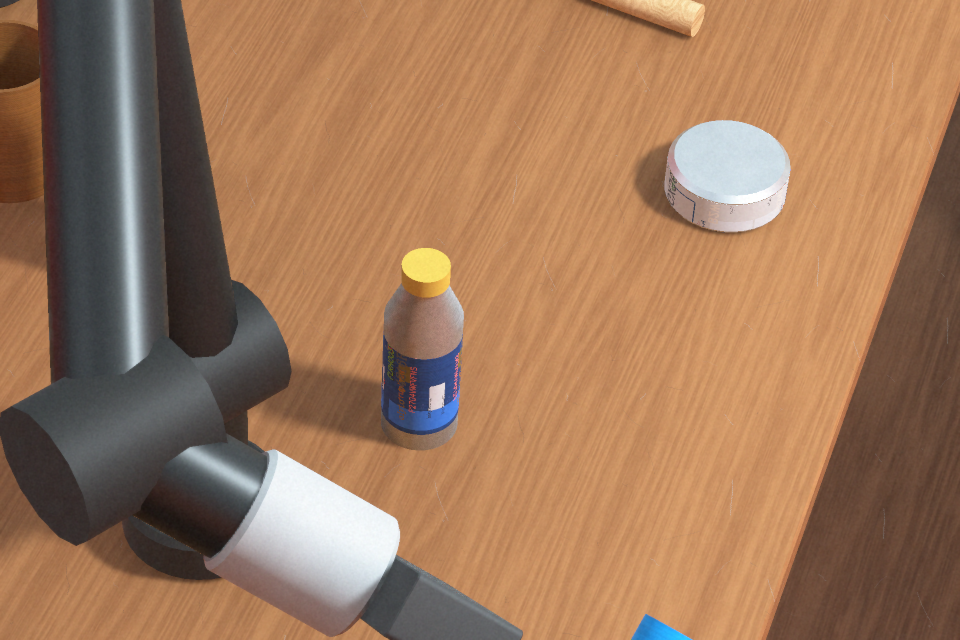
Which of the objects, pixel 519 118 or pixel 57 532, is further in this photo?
pixel 519 118

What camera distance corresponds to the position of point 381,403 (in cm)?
187.1

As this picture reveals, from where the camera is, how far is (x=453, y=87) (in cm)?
211.7

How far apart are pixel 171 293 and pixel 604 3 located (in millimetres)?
627

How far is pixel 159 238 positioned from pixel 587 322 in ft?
1.87

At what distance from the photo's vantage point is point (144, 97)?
144.8cm

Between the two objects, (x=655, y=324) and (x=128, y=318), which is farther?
(x=655, y=324)

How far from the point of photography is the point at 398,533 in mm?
1445

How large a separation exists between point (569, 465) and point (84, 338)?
0.53 m

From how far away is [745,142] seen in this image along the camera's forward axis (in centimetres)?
203.8

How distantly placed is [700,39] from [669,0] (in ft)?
0.12

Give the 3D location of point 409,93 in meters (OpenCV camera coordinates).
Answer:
(-0.051, -0.163, 2.110)

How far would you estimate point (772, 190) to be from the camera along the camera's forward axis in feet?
6.59

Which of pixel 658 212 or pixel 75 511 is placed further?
pixel 658 212

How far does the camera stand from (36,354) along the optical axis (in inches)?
75.37

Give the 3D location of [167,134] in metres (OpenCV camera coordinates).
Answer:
(-0.170, -0.101, 1.595)

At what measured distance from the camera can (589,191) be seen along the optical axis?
204.7cm
